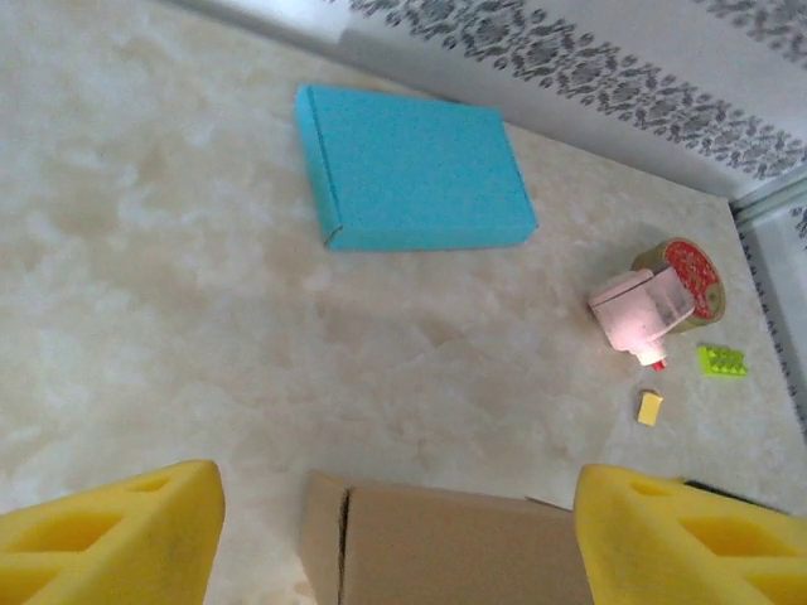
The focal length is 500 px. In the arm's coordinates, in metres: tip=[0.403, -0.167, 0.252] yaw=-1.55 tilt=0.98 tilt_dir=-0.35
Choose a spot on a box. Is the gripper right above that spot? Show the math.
Box: pixel (410, 173)
Where the gripper would land: (202, 516)
Gap right in the image ≈ 0.113 m
Gap up in the image ≈ 0.259 m
Image right, in the arm's axes = (cos(yaw), sin(yaw)) = (cos(-1.55), sin(-1.55)) = (0.021, -1.000)
Image up, in the arm's axes = (-sin(yaw), cos(yaw)) = (1.000, 0.021)
Move = gap right × image right + gap up × image up = 0.113 × (0.021, -1.000) + 0.259 × (1.000, 0.021) = (0.261, -0.108) m
New position = tip + move = (0.403, -0.167) + (0.261, -0.108) = (0.664, -0.275) m
Distance to move = √(0.261² + (-0.108)²) = 0.282 m
Lined up (within 0.02 m)? 0.282 ≥ 0.02, so no
